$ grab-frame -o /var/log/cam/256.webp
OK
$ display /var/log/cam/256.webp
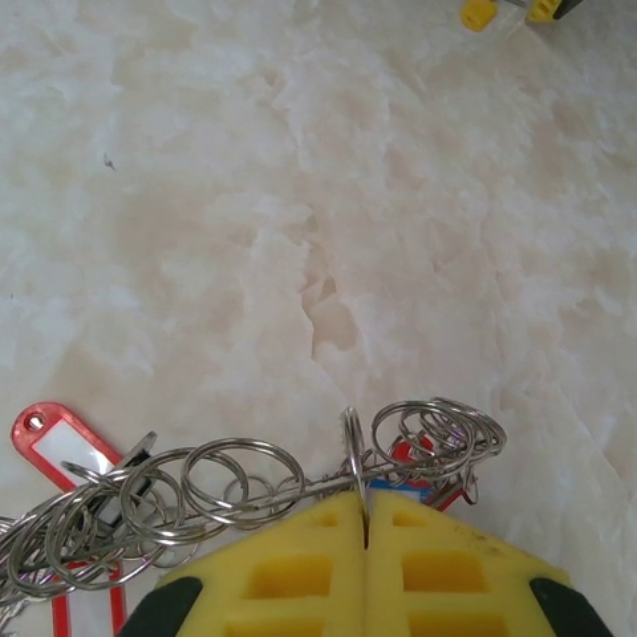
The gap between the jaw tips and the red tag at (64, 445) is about 0.157 m.
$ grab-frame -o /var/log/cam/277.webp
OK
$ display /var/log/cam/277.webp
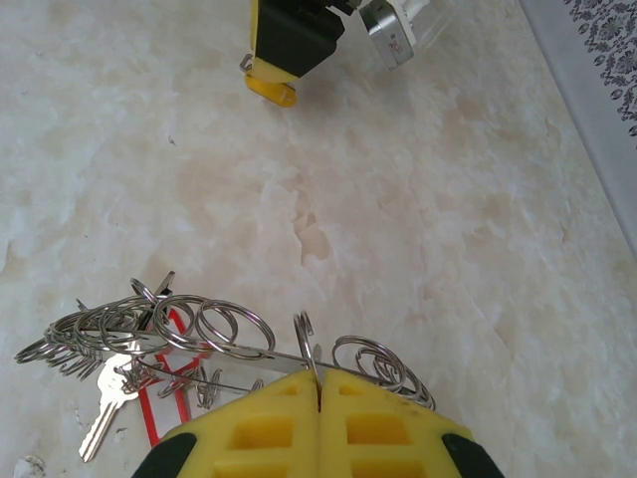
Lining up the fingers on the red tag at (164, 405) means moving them 0.089 m to the left and 0.110 m down.
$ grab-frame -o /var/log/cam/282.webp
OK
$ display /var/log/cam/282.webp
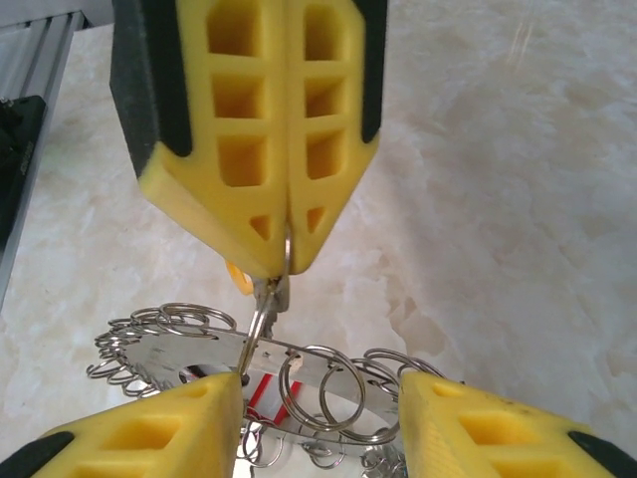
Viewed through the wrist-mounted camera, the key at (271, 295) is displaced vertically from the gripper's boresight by 0.020 m up.
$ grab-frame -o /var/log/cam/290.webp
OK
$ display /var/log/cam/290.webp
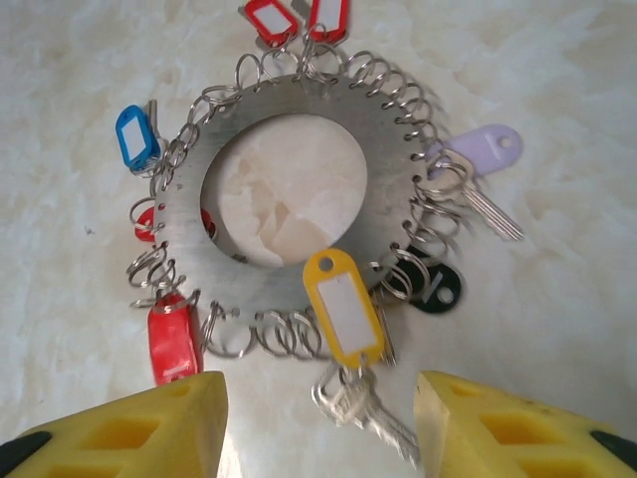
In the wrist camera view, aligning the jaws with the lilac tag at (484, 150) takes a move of 0.077 m to the right and 0.033 m up.
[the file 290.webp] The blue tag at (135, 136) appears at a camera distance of 0.238 m.
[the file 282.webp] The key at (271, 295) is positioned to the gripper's left.
